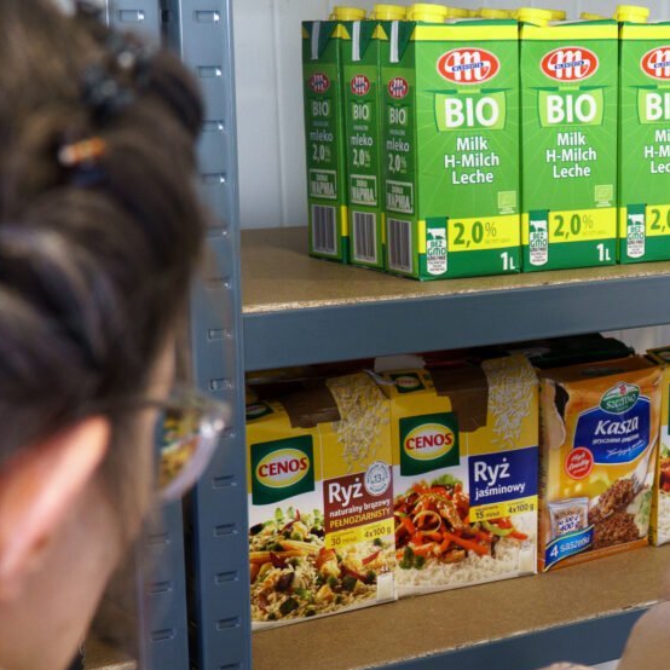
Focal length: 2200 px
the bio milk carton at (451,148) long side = 0.2 meters
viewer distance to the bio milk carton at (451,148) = 1.6 meters
